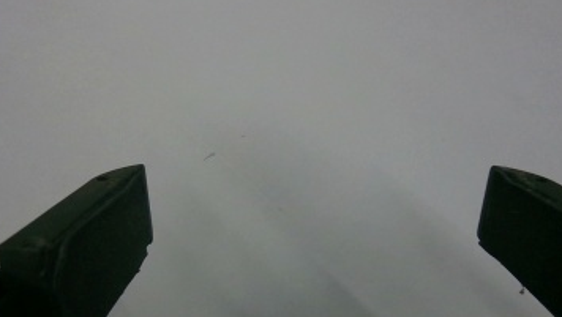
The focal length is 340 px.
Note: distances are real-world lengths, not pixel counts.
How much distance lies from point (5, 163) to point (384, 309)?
17.4 cm

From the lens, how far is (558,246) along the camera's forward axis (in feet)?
0.227

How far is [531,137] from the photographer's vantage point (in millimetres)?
183

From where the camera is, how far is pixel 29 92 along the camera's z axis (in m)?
0.177

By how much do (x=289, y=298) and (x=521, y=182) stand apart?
89 mm

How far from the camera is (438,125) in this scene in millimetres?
184

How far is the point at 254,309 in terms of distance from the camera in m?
0.128

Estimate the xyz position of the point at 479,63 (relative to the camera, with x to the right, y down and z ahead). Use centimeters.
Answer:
(12.6, -6.0, 21.5)

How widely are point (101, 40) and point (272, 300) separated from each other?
0.579 feet

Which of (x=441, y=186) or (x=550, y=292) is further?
(x=441, y=186)

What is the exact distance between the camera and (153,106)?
0.583 feet

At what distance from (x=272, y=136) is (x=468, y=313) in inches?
4.43

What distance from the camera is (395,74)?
20.3 centimetres

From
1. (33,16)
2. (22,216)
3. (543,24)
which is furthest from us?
(543,24)

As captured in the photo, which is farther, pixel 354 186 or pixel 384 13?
pixel 384 13

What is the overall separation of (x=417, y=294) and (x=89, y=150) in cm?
15.7

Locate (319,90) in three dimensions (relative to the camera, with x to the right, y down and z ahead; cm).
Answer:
(2.2, -3.8, 19.2)

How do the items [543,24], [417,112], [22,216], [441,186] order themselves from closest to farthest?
[22,216]
[441,186]
[417,112]
[543,24]

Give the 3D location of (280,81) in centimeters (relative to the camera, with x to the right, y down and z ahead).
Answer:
(0.0, -4.4, 19.4)

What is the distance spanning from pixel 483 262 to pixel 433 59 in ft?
0.420

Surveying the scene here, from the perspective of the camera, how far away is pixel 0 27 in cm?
20.2

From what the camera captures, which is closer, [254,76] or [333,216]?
[333,216]

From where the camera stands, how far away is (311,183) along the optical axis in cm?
15.9
